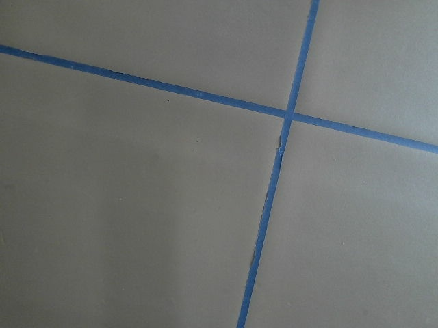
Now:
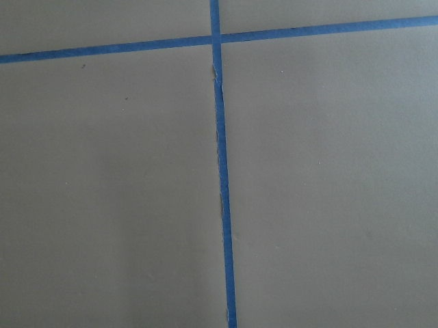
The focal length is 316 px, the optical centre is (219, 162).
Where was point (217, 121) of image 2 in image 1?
[269, 184]
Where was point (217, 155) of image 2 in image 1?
[262, 213]
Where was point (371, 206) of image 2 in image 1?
[373, 289]
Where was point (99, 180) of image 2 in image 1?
[151, 205]
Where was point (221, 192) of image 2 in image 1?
[255, 245]
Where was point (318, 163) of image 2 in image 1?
[342, 243]
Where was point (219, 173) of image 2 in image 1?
[258, 228]
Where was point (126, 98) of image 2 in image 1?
[197, 141]
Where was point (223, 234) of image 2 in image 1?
[247, 281]
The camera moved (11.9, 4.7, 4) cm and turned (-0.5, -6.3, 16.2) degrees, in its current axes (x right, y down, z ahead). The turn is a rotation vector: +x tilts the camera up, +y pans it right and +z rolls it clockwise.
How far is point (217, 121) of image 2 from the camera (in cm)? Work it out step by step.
Same point in image 1: (269, 184)
Lens distortion: small
Corrected for the turn = (269, 184) rotated by (0.5, 6.3, -16.2) degrees = (309, 162)
Shift in x = 309 - 217 = 92 px
Pixels from centre = 309 - 219 = 90 px
Depth = (focal length * move right - pixels from centre * move ahead) / shift = (316 * 11.9 - 90 * 4) / 92 = (3760.4 - 360) / 92 = 3400.4 / 92 = 37.0 cm
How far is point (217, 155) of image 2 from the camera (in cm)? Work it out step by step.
Same point in image 1: (262, 213)
Lens distortion: small
Corrected for the turn = (262, 213) rotated by (0.5, 6.3, -16.2) degrees = (310, 192)
Shift in x = 310 - 217 = 93 px
Pixels from centre = 310 - 219 = 91 px
Depth = (focal length * move right - pixels from centre * move ahead) / shift = (316 * 11.9 - 91 * 4) / 93 = (3760.4 - 364) / 93 = 3396.4 / 93 = 36.5 cm
